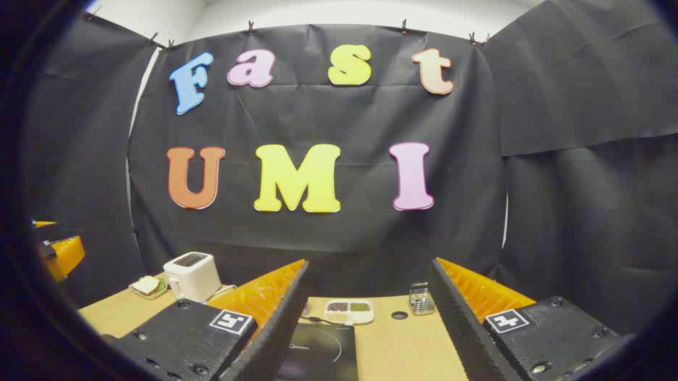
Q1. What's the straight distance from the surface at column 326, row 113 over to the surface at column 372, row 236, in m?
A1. 0.627 m.

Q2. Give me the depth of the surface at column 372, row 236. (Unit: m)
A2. 0.933 m.

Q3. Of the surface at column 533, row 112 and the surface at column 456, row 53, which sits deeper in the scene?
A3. The surface at column 456, row 53.

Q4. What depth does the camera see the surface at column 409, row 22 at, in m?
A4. 0.959 m.

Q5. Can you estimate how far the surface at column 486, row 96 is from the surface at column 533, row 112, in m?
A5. 0.300 m.

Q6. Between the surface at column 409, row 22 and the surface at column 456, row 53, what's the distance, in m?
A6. 0.369 m.

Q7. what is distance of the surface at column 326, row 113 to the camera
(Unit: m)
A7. 0.964 m.

